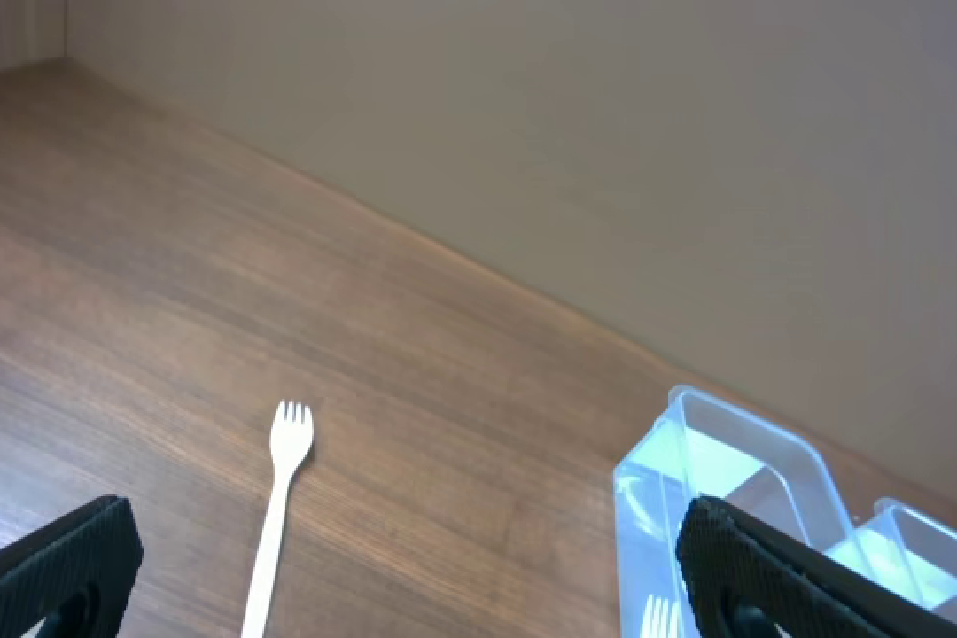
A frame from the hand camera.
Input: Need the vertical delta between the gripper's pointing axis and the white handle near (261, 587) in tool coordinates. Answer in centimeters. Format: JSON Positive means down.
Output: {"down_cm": 20.3}
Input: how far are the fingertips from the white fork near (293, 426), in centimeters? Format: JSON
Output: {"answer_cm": 31.4}
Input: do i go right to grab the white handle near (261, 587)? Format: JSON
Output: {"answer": false}
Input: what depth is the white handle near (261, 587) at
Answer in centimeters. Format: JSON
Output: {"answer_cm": 32.0}
